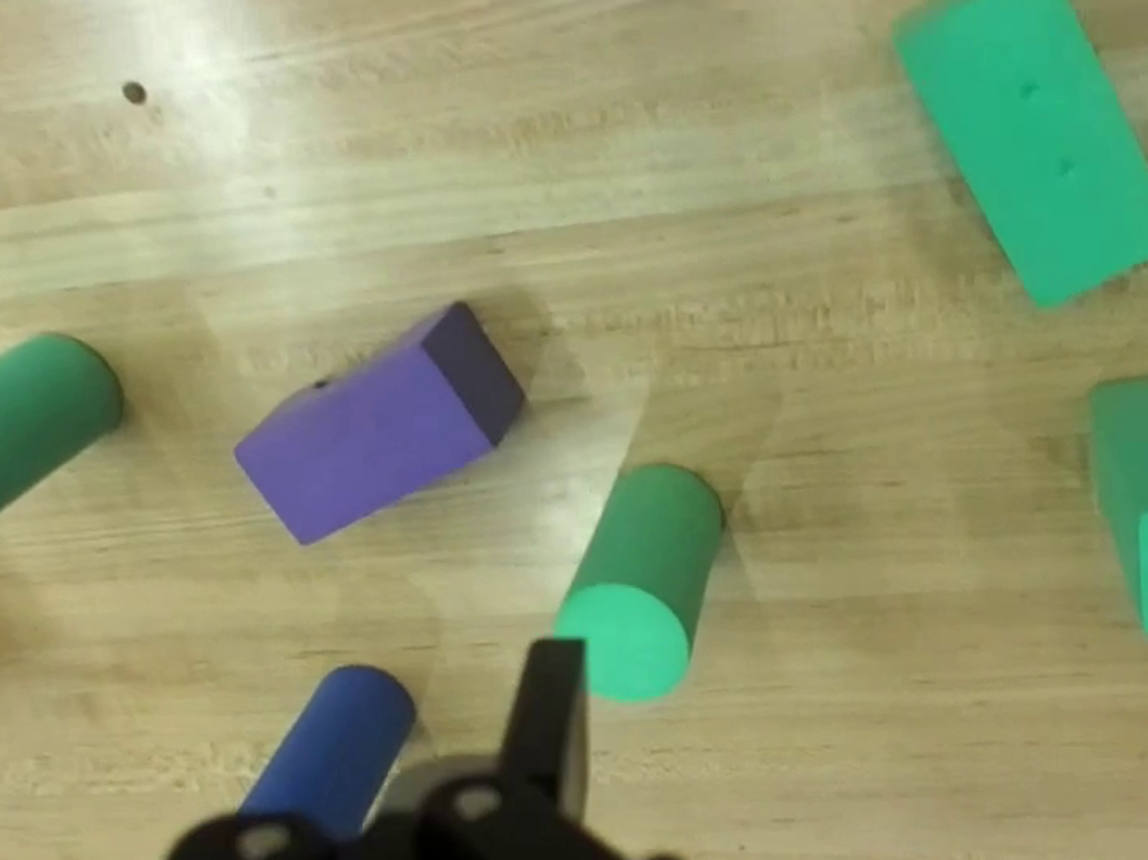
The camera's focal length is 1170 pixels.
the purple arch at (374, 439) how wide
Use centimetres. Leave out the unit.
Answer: 3.9
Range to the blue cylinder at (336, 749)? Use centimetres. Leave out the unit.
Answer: 40.3
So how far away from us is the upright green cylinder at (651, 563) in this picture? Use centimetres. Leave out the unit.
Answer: 32.5
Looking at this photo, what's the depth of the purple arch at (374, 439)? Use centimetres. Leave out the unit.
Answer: 33.8
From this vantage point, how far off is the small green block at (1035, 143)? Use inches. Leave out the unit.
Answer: 10.8
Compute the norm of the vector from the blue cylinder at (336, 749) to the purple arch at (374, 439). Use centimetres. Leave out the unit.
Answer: 12.4
